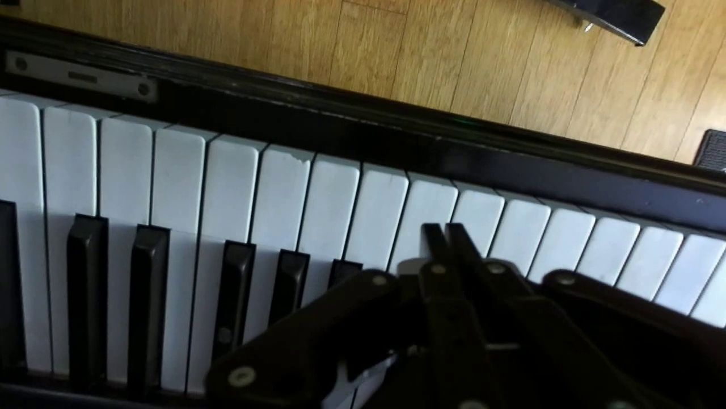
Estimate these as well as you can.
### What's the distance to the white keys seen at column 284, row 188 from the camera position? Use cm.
19.5 cm or so.

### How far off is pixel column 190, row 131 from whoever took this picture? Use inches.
Its depth is about 7.6 in.

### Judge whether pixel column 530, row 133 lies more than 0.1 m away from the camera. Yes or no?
Yes

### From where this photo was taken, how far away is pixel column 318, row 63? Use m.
Depth: 0.879 m.

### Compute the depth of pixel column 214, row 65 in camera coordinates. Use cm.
That's 23.3 cm.

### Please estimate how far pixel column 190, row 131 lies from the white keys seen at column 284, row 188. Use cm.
Around 5.1 cm.

